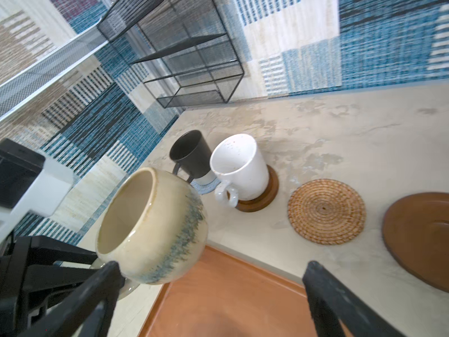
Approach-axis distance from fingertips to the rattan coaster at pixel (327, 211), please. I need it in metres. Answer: 0.172 metres
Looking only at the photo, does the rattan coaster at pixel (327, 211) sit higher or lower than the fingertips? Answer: higher
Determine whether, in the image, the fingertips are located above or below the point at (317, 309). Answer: above
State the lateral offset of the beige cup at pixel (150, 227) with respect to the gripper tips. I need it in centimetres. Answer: left: 4.7 centimetres
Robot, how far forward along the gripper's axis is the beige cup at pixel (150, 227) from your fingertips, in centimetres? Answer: 5.1 centimetres
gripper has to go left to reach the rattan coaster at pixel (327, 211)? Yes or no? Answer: no
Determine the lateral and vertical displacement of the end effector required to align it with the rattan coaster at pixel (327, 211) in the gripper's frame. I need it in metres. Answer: right: 0.182 metres, down: 0.105 metres
